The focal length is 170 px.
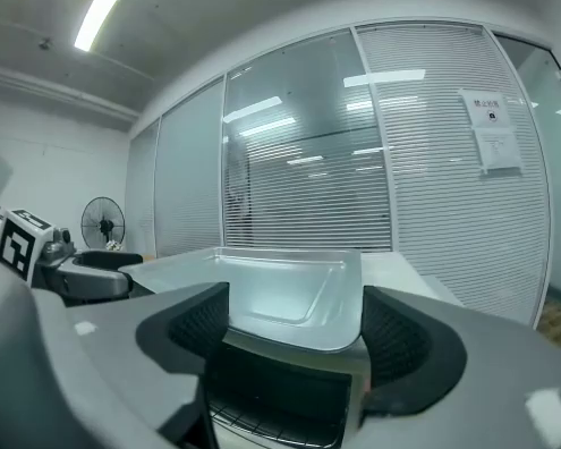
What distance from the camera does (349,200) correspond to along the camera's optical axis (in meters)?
0.818

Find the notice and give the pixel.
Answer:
[492, 129]

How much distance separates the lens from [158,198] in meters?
1.629

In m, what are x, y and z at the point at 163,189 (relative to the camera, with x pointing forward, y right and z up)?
(1.564, -1.208, 0.327)

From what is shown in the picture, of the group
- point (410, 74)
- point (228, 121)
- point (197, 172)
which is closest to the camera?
point (410, 74)

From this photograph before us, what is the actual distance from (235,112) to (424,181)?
1307 mm

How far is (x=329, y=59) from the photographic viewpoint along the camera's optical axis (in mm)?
765

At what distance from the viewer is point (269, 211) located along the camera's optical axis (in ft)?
3.402

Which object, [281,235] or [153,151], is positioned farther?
[153,151]

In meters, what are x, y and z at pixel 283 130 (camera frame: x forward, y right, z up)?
(0.950, 0.015, 0.571)

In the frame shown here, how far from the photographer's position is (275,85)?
3.097 ft

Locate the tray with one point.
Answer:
(290, 294)

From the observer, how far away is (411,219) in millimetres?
684

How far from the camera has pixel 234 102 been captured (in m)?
1.105

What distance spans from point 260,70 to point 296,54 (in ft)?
0.983

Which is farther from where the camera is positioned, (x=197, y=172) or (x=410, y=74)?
(x=197, y=172)

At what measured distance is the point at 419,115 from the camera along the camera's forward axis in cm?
59.9

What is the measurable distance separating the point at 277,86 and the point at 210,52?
1152mm

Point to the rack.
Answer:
[268, 413]

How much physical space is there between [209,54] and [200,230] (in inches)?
70.92
